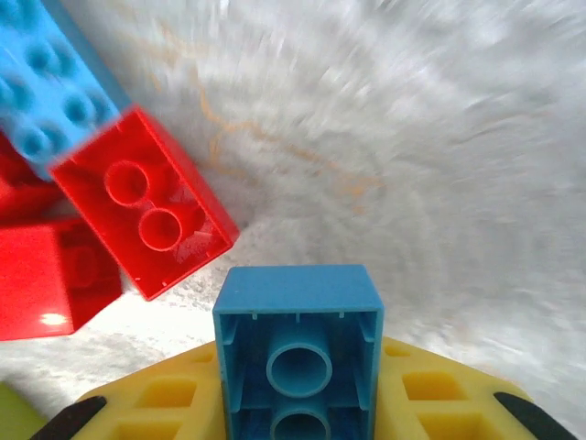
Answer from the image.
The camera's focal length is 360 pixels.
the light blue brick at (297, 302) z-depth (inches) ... 2.7
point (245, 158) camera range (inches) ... 4.9
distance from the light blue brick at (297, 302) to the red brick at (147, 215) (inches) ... 2.3
